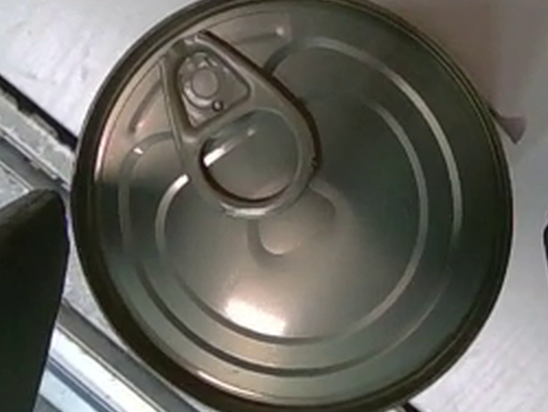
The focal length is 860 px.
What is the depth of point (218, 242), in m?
0.146
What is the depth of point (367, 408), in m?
0.143
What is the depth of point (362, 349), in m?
0.144
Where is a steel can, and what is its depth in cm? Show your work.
Position in the image: (292, 207)
Opposite edges: (73, 206), (509, 206)
Apparent span = 509 - 73 = 436 px
True span: about 7.4 cm
Distance = focal length * true span / apparent span = 860 * 7.4 / 436 = 14.6 cm
